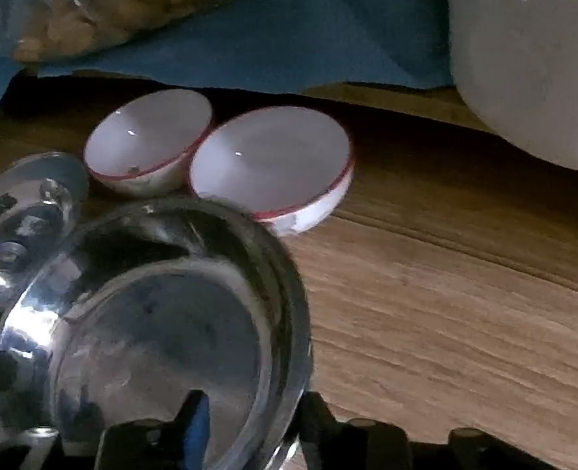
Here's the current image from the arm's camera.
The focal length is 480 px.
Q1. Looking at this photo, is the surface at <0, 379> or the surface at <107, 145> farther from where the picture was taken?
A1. The surface at <107, 145>.

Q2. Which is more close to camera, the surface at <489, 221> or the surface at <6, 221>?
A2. The surface at <489, 221>.

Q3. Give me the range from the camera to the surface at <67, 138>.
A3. 14.7 inches.

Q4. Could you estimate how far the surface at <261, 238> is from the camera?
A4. 6.7 inches.

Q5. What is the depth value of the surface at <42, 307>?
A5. 7.4 inches.

